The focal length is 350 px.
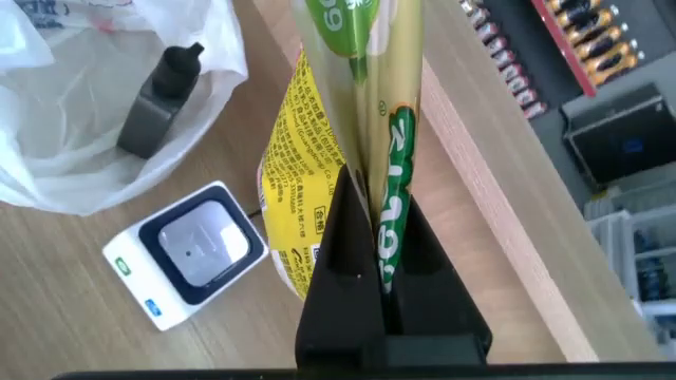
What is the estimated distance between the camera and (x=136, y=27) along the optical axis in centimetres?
37.6

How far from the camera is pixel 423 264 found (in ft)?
0.26

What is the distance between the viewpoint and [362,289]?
72 mm

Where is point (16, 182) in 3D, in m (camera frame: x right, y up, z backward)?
(-0.216, 0.002, -0.231)

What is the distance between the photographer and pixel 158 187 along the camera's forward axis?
1.177 feet

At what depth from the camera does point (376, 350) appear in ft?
0.20

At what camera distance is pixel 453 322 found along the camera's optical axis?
67 mm

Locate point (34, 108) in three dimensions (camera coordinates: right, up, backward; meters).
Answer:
(-0.276, 0.071, -0.314)

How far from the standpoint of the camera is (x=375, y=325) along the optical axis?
6.6 cm

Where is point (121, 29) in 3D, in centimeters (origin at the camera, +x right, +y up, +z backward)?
(-23.2, 17.2, -37.3)

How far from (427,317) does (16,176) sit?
285 mm

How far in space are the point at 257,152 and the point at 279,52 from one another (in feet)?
0.57

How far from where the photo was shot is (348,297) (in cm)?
7.1

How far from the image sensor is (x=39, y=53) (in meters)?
0.23
